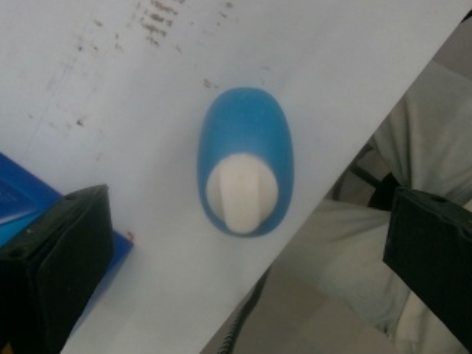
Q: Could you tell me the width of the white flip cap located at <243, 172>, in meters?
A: It's about 0.032 m across.
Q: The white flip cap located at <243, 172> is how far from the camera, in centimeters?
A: I'd estimate 14.3 cm.
